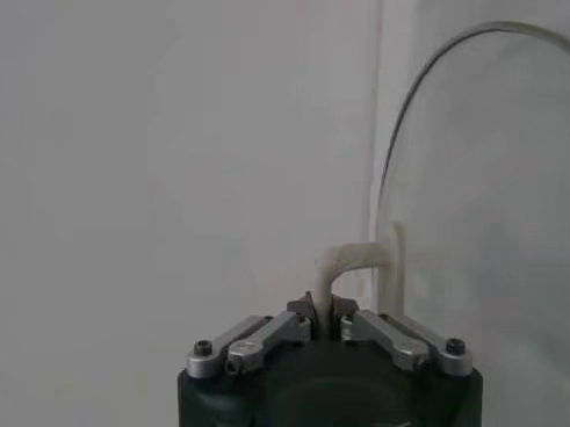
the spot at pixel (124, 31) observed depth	17 inches.
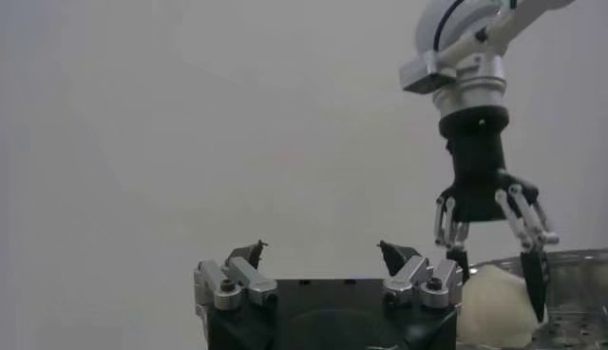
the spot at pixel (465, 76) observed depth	12 inches.
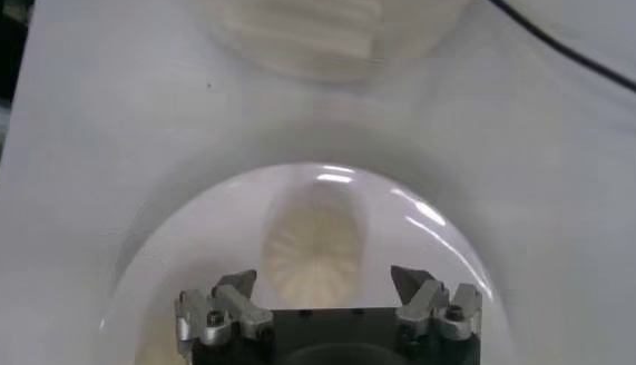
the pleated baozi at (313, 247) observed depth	12 inches.
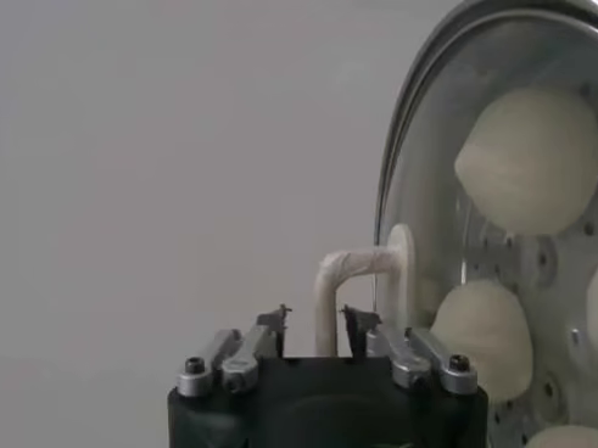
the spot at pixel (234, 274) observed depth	22 inches.
